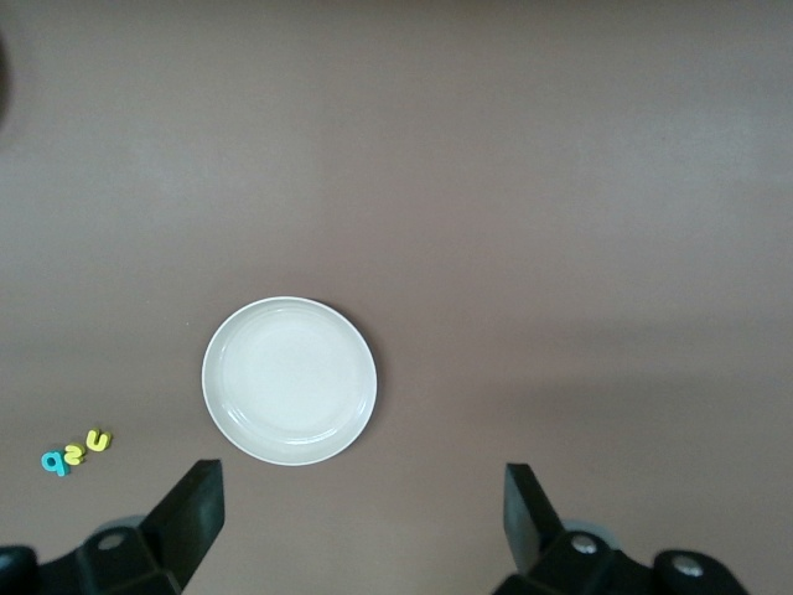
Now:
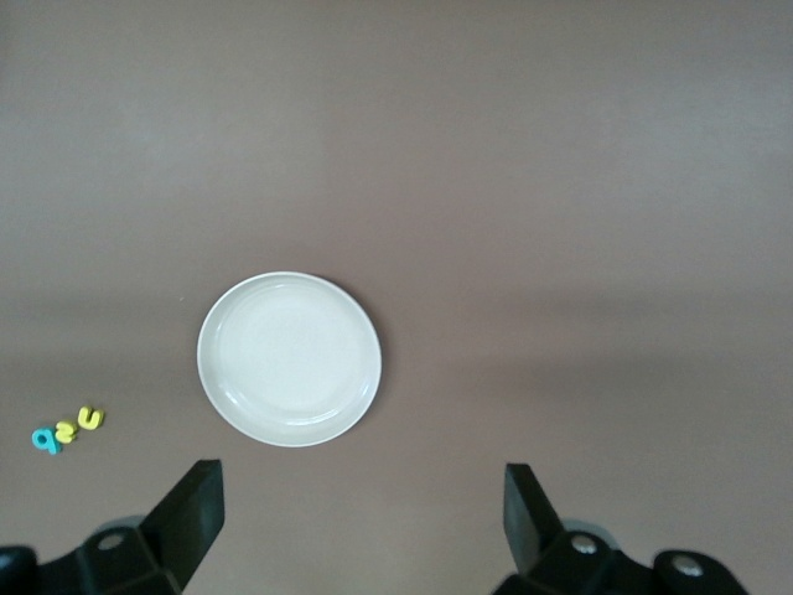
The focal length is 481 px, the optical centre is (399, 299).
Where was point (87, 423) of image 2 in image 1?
[95, 445]
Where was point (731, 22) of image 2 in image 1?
[694, 64]
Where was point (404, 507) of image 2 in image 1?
[402, 526]
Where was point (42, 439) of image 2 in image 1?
[51, 461]
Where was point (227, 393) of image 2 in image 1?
[229, 414]
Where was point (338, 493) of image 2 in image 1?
[337, 512]
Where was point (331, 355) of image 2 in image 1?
[329, 376]
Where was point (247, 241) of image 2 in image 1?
[249, 268]
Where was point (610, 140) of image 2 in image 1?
[588, 170]
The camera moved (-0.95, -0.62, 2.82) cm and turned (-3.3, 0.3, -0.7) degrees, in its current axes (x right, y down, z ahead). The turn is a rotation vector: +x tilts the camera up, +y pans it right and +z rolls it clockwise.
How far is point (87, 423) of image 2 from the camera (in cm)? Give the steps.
Match in image 1: (95, 445)
Lens distortion: small
Without the rotation = (95, 445) rotated by (3.3, -0.3, 0.7) degrees = (95, 412)
Parallax in y = 412 - 423 = -11 px
Pixels from centre = 412 - 299 = 113 px
Depth = (focal length × move down - pixels from centre × move ahead) / parallax = (481 × (-0.62) - 113 × 2.82) / (-11) = (-298.22 - 318.66) / (-11) = -616.88 / (-11) = 56.1 cm
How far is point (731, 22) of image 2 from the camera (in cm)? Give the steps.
Match in image 1: (694, 64)
Lens distortion: small
Without the rotation = (694, 64) rotated by (3.3, -0.3, 0.7) degrees = (703, 33)
Parallax in x = 703 - 731 = -28 px
Pixels from centre = 703 - 399 = 304 px
Depth = (focal length × move right - pixels from centre × move ahead) / parallax = (481 × (-0.95) - 304 × 2.82) / (-28) = (-456.95 - 857.28) / (-28) = -1314.23 / (-28) = 46.9 cm
